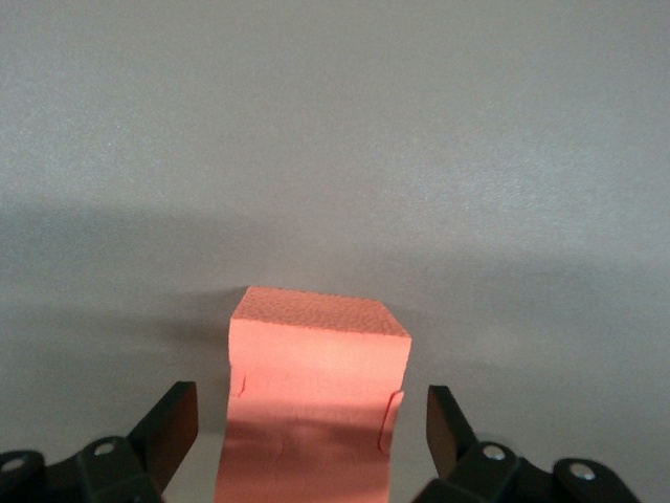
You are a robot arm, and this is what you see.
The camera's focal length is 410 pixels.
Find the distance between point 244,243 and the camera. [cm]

17.7 cm.

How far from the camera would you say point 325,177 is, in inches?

7.0 in.

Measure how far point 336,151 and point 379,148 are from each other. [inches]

0.7 in.

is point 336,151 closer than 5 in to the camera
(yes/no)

No.

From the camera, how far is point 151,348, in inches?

7.0 in.

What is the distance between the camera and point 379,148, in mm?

178 mm.

